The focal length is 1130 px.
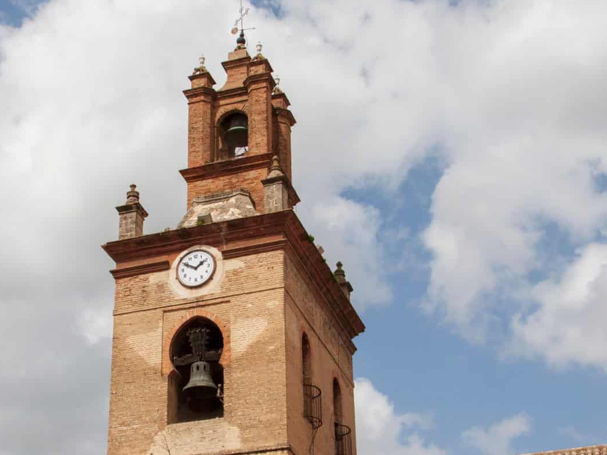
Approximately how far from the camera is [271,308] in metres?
25.2

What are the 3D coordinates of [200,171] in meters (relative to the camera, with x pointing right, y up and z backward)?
(-2.60, 1.42, -28.54)

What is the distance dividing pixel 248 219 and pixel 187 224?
7.52ft

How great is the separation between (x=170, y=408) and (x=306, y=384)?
11.2 ft

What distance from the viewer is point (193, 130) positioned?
29.3m

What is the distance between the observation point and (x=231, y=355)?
25.2 metres

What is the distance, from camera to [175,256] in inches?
1048

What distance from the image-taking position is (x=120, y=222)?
27.6 metres

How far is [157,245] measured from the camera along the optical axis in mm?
26816

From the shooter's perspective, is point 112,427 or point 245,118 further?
point 245,118

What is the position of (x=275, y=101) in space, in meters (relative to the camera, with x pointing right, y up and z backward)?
(-0.76, 3.41, -30.80)

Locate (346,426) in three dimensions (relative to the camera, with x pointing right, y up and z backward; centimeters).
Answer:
(111, -510, -2896)

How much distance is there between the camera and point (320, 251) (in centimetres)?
2799

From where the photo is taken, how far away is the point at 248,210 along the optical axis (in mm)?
27290

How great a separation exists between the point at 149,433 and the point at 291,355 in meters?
3.60

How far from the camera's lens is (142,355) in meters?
25.7

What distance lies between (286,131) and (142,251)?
5.71 metres

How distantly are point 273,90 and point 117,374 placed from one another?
9299mm

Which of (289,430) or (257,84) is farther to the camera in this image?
(257,84)

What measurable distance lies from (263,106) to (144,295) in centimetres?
589
